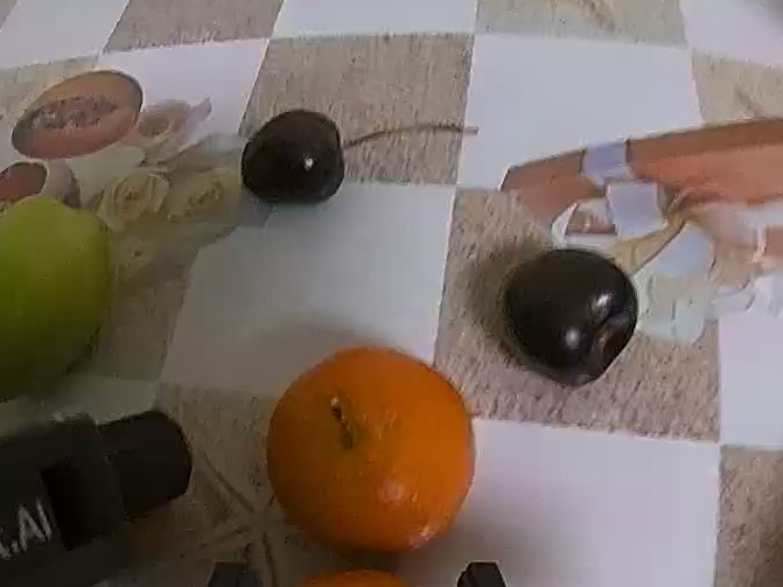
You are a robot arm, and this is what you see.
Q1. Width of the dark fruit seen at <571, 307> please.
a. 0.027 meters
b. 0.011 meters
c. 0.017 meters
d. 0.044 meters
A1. a.

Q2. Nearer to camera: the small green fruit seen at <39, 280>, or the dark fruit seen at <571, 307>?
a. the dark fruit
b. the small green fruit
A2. a.

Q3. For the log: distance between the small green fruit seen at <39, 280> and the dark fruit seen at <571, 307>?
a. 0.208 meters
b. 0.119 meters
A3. b.

